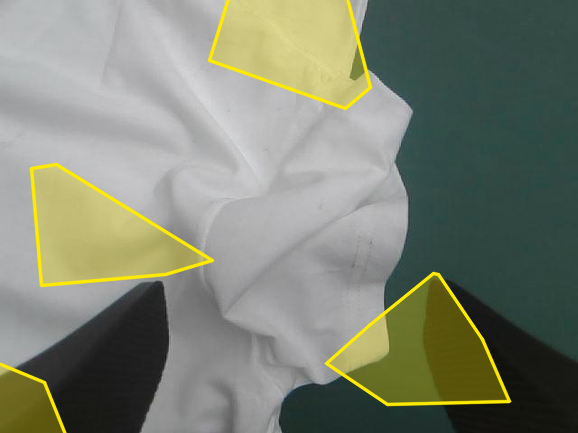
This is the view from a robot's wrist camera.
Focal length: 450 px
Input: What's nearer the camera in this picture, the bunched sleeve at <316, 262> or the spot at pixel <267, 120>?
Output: bunched sleeve at <316, 262>
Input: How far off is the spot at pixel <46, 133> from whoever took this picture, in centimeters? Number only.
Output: 25.0
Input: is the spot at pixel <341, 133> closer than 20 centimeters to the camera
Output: no
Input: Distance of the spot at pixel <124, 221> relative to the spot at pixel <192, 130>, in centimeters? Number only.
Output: 6.5
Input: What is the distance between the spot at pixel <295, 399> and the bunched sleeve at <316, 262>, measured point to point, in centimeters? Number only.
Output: 8.7
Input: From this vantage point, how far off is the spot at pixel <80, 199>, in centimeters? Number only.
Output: 25.5
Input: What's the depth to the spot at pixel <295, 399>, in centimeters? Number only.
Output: 25.2
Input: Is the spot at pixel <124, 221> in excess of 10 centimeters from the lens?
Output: yes
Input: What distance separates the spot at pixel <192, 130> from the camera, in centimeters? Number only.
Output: 25.9
